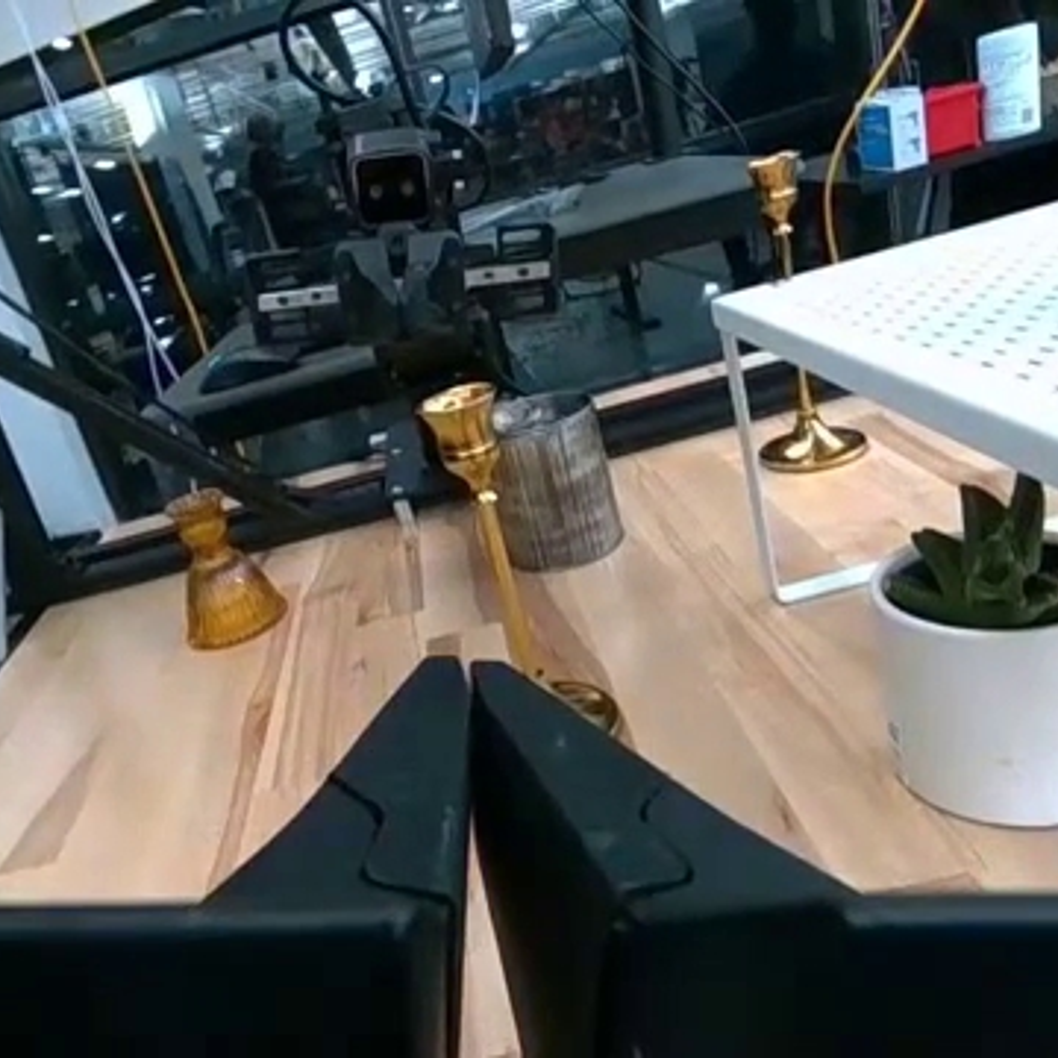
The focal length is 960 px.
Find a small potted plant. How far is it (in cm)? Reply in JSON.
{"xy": [1006, 606], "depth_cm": 29.3}
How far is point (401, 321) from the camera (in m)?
0.502
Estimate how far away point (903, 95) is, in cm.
236.4
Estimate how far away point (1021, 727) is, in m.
0.297
